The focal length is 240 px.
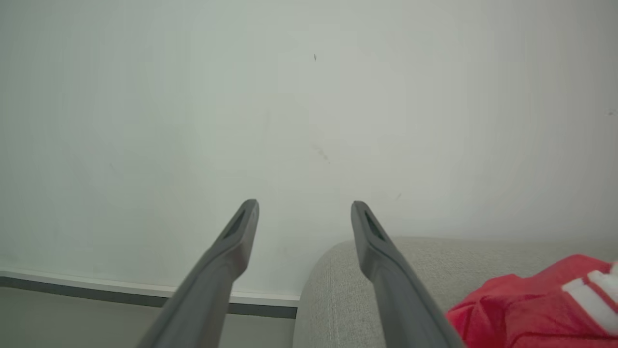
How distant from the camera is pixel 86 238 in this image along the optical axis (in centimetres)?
53.7

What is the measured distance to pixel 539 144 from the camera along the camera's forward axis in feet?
1.374

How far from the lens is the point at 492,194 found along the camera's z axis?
1.519 ft

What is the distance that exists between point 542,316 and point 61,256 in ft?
2.856

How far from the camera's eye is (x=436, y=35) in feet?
1.198

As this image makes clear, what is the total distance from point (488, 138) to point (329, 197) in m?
0.317

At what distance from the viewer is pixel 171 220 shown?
0.511 m

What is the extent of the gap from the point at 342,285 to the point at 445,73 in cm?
38.2

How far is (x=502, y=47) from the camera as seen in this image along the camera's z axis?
1.196 feet

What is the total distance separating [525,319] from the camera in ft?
0.444

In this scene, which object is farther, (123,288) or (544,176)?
(123,288)

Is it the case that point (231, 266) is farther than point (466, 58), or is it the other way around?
point (466, 58)

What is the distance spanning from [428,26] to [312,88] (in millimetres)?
206

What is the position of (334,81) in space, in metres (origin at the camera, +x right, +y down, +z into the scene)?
(0.048, -0.190, 0.398)

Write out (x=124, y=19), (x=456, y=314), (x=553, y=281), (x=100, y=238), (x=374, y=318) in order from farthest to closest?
1. (x=100, y=238)
2. (x=124, y=19)
3. (x=374, y=318)
4. (x=456, y=314)
5. (x=553, y=281)

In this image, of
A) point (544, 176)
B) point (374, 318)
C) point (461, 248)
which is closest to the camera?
point (374, 318)

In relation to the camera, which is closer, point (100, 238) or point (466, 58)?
point (466, 58)

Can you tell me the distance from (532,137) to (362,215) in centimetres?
52.1

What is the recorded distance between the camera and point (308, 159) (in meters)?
0.451

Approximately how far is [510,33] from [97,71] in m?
0.704

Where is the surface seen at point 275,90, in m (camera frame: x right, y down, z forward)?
(-0.054, -0.180, 0.406)

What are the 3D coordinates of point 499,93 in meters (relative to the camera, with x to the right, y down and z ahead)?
(0.336, -0.174, 0.392)

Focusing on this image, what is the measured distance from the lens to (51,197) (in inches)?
19.56
